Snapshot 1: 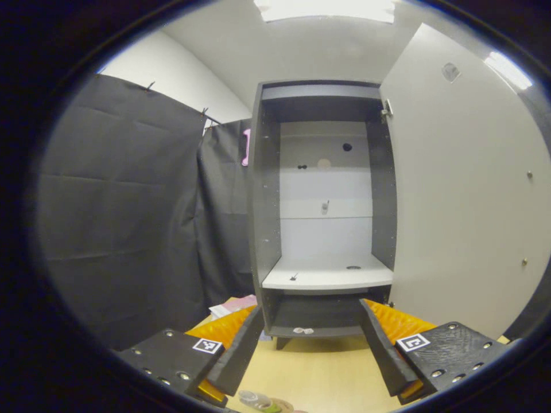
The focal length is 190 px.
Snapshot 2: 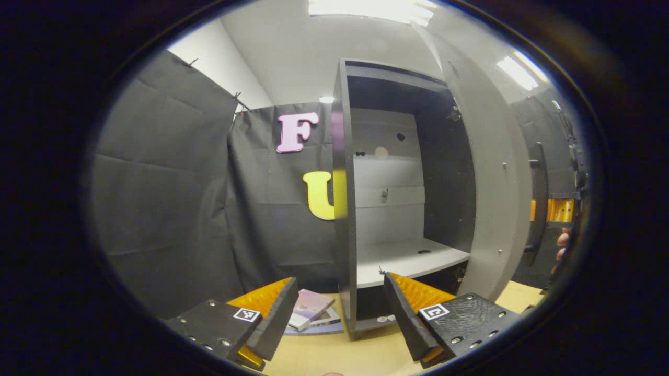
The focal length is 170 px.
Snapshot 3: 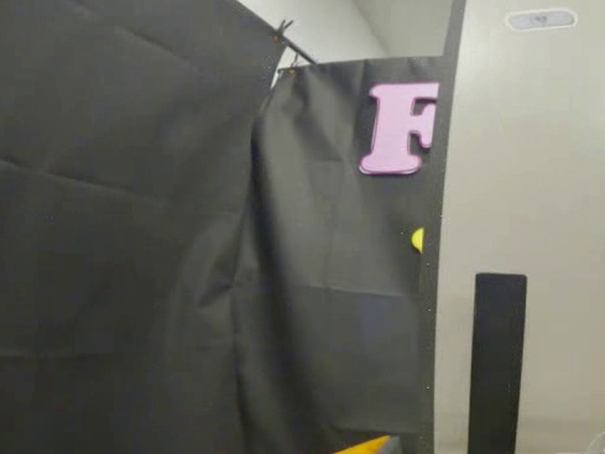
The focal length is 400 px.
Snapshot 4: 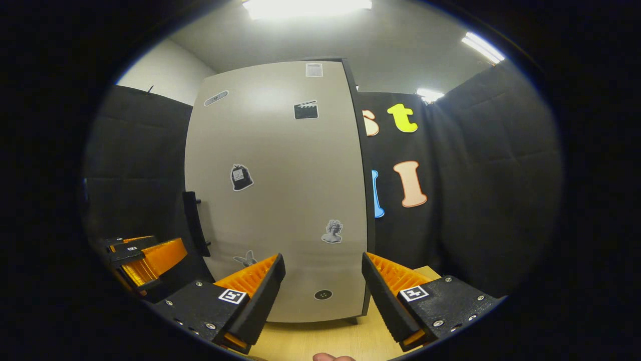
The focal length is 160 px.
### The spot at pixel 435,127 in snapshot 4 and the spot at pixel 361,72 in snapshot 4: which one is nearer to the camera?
The spot at pixel 435,127 in snapshot 4.

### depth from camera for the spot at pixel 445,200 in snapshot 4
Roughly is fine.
74 centimetres.

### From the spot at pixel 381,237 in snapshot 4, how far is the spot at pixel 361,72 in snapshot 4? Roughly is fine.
151 centimetres.

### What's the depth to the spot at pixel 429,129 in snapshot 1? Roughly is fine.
22 centimetres.

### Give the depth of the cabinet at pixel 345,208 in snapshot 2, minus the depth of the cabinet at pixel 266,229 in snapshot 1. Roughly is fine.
-22 centimetres.

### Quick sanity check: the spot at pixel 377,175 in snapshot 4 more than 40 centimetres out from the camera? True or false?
True.

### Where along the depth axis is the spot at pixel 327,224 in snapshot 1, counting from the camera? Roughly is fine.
70 centimetres.

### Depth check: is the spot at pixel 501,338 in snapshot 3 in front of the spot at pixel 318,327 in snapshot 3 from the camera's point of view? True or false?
True.

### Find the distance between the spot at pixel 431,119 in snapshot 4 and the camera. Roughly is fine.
87 centimetres.

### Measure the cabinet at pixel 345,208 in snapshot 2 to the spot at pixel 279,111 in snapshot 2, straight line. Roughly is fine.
103 centimetres.

